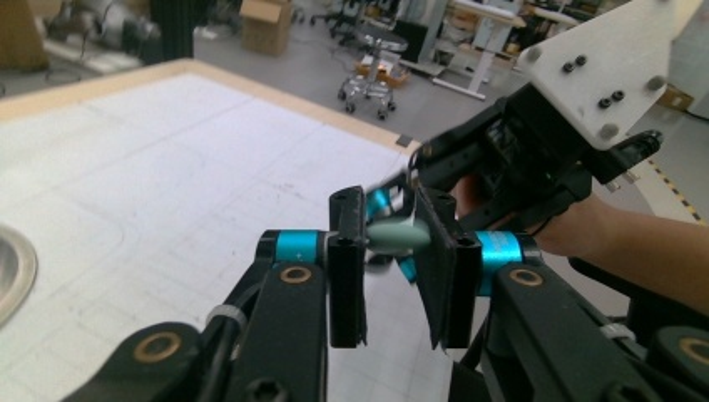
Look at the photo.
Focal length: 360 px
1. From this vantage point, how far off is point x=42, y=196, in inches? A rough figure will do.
12 in
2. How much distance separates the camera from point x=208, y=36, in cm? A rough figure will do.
290 cm
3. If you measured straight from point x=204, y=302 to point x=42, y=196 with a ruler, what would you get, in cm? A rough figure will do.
19 cm
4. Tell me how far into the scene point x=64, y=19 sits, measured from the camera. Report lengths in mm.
2012 mm
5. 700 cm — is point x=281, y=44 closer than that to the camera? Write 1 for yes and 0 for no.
1
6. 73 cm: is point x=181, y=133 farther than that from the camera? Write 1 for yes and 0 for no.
0
